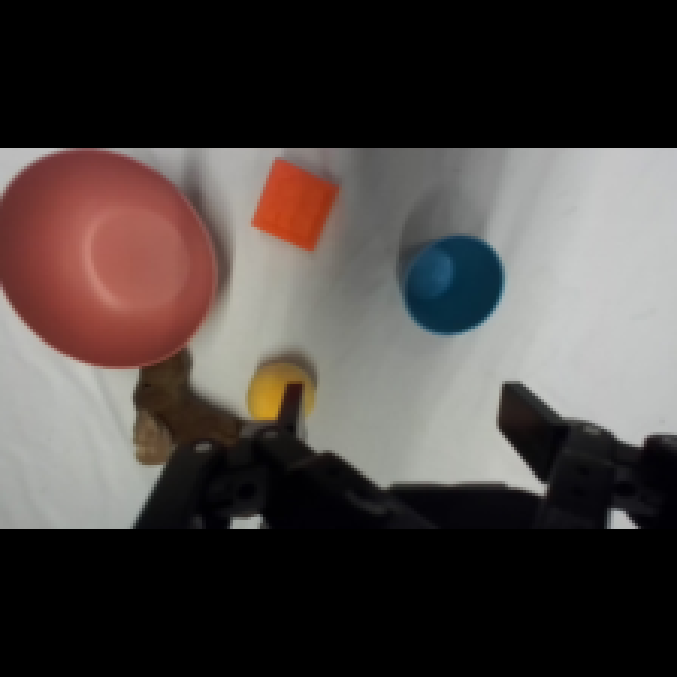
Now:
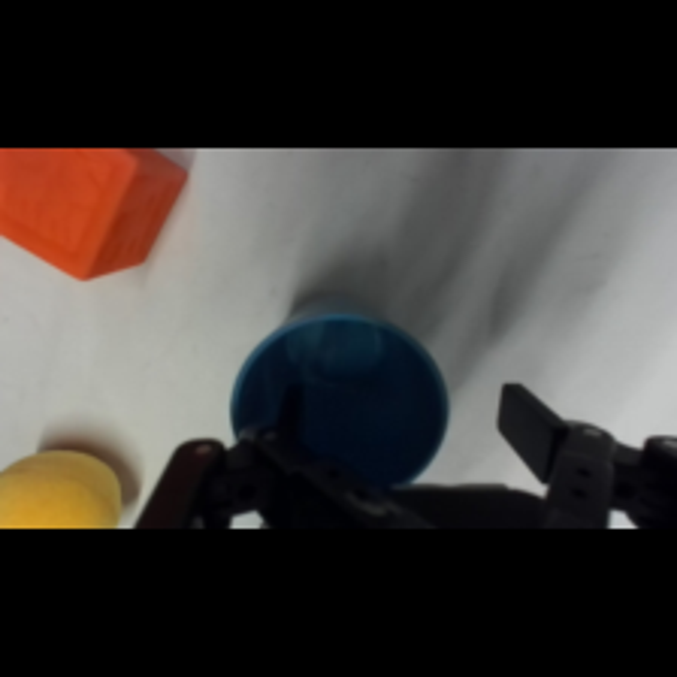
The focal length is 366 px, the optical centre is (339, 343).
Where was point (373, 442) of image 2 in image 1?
[465, 307]
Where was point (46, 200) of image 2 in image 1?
[300, 214]
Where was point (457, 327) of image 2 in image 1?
hidden
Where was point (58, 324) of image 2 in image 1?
[271, 289]
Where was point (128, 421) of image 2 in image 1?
[311, 342]
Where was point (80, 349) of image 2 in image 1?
[283, 302]
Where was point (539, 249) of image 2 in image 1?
[533, 195]
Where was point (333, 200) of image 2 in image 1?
[416, 191]
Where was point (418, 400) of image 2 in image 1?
[486, 279]
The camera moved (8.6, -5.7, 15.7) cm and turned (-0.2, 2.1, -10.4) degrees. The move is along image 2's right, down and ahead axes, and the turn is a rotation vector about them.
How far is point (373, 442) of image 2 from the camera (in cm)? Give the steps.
In image 1: (465, 307)
Lens distortion: small
Without the rotation = (465, 307) rotated by (0.2, -2.1, 10.4) degrees = (455, 328)
Parallax in y = 328 - 442 = -114 px
Pixels from centre = 328 - 343 = -15 px
Depth = (focal length * move down - pixels from centre * move ahead) / parallax = (366 * (-5.7) - (-15) * 15.7) / (-114) = (-2086.2 - (-235.5)) / (-114) = -1850.7 / (-114) = 16.2 cm
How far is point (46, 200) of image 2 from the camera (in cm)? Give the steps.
In image 1: (300, 214)
Lens distortion: small
Without the rotation = (300, 214) rotated by (0.2, -2.1, 10.4) degrees = (311, 206)
Parallax in x = 311 - 46 = 265 px
Pixels from centre = 311 - 339 = -28 px
Depth = (focal length * move right - pixels from centre * move ahead) / parallax = (366 * 8.6 - (-28) * 15.7) / 265 = (3147.6 - (-439.6)) / 265 = 3587.2 / 265 = 13.5 cm
